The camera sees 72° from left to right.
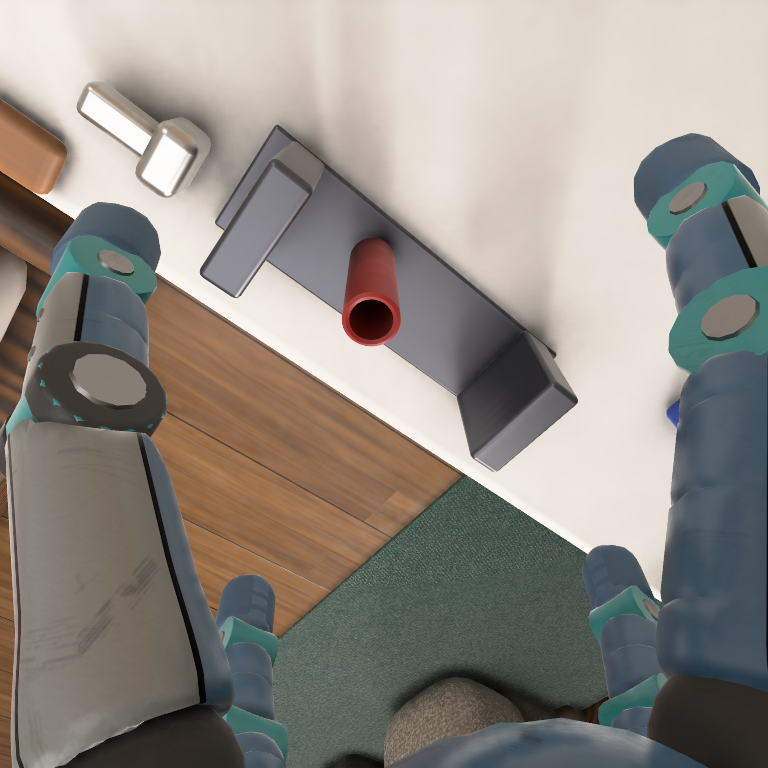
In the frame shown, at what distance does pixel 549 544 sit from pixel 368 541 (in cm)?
49.2

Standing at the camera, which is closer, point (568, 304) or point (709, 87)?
point (709, 87)

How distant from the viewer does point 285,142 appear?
251mm

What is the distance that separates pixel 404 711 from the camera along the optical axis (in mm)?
1712

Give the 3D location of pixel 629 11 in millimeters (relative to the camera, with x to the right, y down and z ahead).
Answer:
(108, -164, 230)

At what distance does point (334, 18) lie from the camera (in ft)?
0.753

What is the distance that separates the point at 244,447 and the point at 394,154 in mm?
1084

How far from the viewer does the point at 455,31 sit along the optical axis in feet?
0.763

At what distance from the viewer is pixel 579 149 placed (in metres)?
0.258

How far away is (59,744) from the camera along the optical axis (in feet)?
0.129

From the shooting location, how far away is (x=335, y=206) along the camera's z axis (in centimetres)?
26.7

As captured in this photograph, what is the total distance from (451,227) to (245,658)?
0.224m

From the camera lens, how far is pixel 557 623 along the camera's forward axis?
160.4cm

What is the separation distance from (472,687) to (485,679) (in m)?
0.121

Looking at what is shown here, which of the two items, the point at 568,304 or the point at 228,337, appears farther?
the point at 228,337

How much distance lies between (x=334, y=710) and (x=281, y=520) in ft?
3.021

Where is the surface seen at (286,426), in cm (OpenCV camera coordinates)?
(-22.8, 9.9, 122.3)

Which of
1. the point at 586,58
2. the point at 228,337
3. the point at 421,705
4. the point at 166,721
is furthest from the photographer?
the point at 421,705

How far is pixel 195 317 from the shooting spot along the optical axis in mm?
1078

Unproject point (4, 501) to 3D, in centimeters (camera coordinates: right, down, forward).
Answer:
(-88.6, 27.4, 122.2)

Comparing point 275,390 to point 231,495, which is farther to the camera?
point 231,495

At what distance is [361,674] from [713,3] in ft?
6.202

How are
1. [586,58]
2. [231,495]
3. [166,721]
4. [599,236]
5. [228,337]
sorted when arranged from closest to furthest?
1. [166,721]
2. [586,58]
3. [599,236]
4. [228,337]
5. [231,495]
